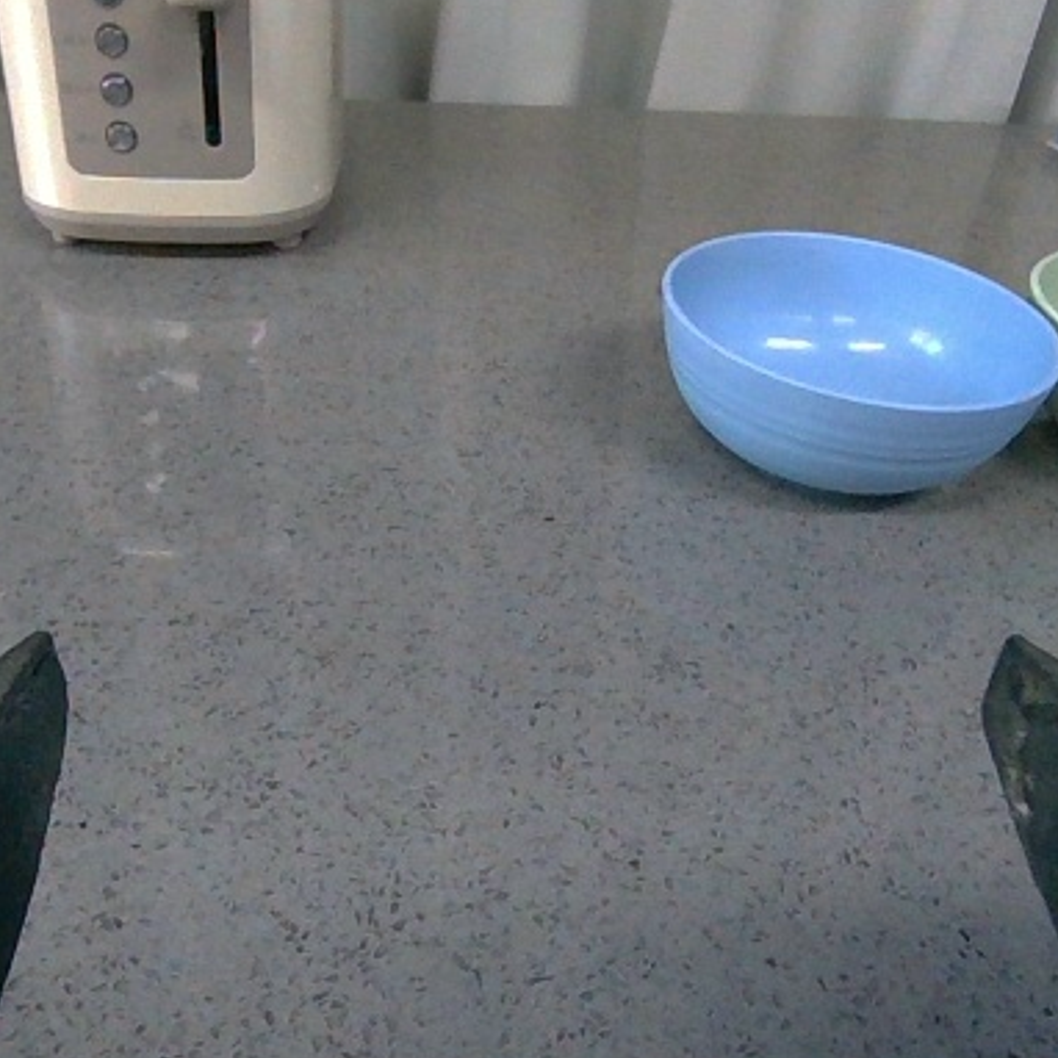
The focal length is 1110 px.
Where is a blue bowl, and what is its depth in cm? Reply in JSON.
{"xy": [851, 364], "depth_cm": 43.9}
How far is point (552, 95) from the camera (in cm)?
79.3
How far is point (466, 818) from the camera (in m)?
0.266
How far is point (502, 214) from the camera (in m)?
0.612
